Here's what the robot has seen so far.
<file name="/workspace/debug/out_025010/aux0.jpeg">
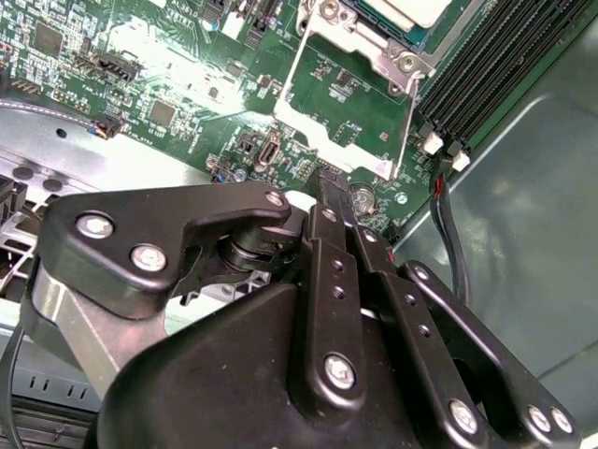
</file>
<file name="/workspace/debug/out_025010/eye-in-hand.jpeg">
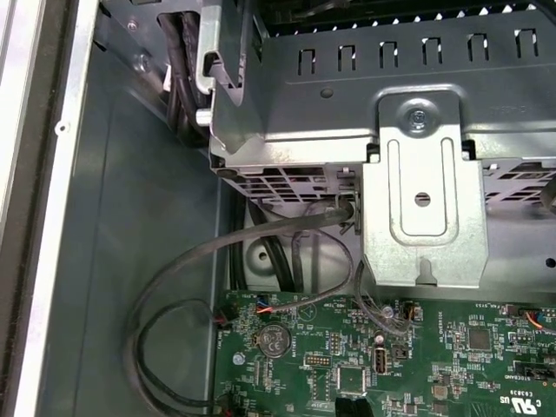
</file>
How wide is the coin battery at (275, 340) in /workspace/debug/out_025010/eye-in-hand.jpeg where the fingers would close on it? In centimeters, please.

2.2 cm

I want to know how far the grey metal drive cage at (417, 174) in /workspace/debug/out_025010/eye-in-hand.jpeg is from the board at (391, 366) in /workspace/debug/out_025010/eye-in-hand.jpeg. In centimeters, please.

13.1 cm

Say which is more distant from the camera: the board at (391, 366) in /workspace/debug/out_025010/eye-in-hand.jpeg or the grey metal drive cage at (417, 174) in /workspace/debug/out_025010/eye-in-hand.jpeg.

the board

